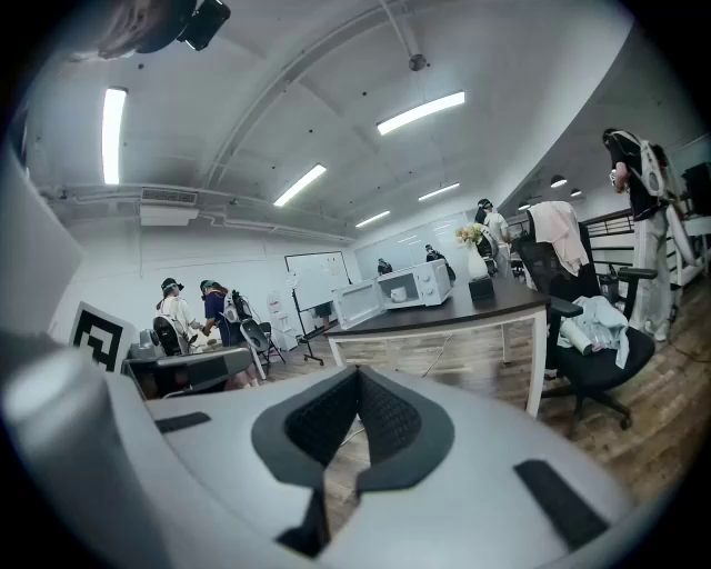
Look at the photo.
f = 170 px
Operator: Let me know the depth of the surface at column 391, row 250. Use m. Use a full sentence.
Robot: From where the picture was taken, the surface at column 391, row 250 is about 6.11 m away.
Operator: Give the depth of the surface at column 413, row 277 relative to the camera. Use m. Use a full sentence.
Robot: The depth of the surface at column 413, row 277 is 1.09 m.
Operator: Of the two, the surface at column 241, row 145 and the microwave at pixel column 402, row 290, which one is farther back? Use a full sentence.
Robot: Comparing the surface at column 241, row 145 with the microwave at pixel column 402, row 290, the object at greater depth is the surface at column 241, row 145.
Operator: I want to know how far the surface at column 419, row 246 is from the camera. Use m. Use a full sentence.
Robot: The surface at column 419, row 246 appears at a camera distance of 5.64 m.
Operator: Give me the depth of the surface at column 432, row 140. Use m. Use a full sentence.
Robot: Looking through the camera, the surface at column 432, row 140 is about 3.17 m away.
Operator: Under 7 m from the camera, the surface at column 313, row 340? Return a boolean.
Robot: true
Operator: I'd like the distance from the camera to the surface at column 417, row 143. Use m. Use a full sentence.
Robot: From the lens, the surface at column 417, row 143 is about 3.26 m away.
